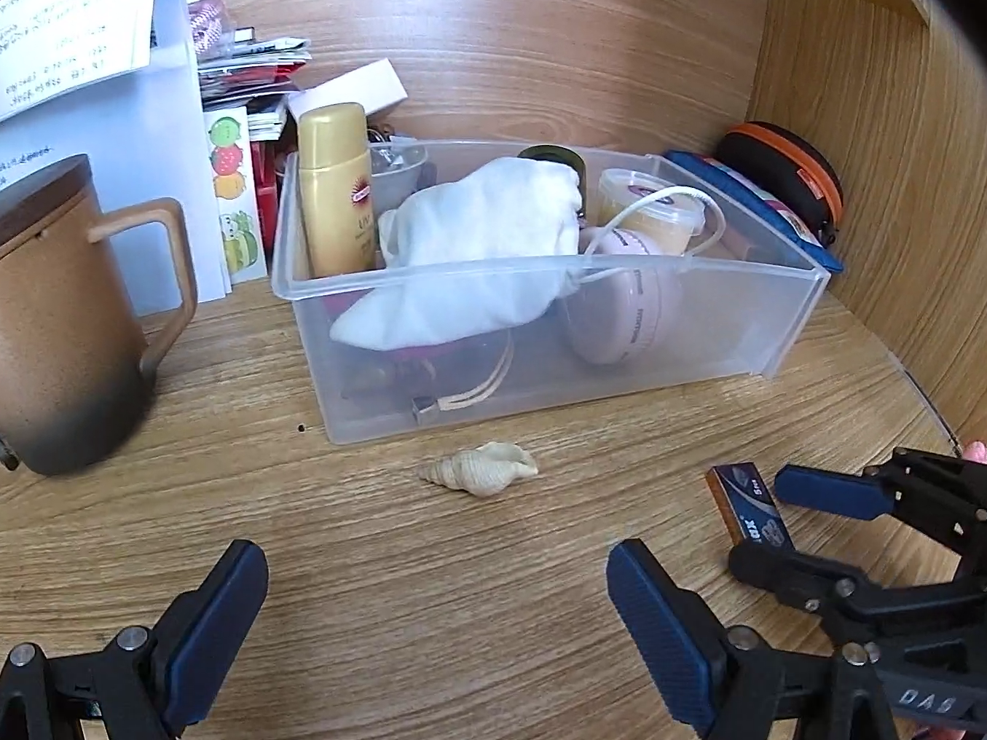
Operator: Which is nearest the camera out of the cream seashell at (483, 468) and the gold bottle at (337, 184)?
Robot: the cream seashell
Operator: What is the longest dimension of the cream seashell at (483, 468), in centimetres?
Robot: ~3.5 centimetres
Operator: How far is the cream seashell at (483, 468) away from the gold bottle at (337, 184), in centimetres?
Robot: ~13.4 centimetres
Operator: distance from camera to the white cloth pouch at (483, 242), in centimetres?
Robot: ~13.8 centimetres
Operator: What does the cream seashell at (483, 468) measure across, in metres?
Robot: ~0.017 metres
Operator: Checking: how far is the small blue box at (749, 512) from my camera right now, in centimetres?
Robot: ~14.7 centimetres
